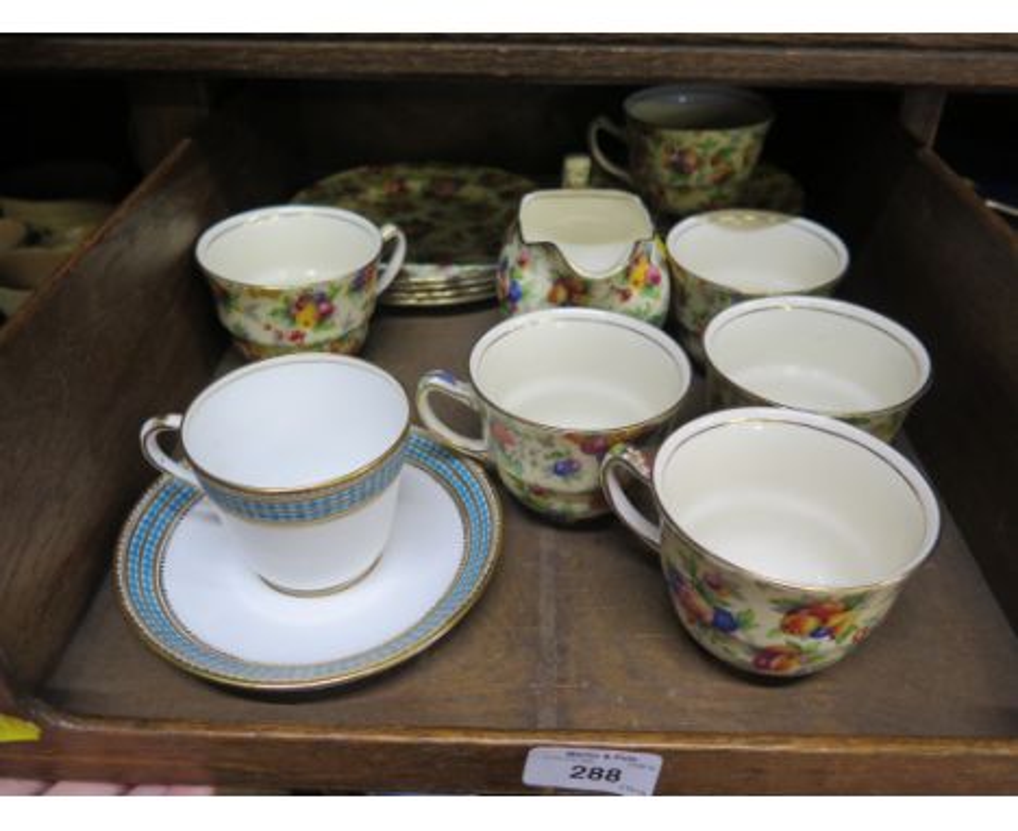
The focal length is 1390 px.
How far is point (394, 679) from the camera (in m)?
0.475
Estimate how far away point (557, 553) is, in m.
0.524
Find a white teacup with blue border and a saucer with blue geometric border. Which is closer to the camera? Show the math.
White teacup with blue border: pixel (296, 464), depth ≈ 54.4 cm
Saucer with blue geometric border: pixel (318, 629), depth ≈ 49.0 cm
Comparison: 49.0 < 54.4
Closer to the camera: saucer with blue geometric border
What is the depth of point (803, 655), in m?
0.456
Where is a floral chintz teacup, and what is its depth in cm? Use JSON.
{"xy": [777, 534], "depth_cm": 52.9}
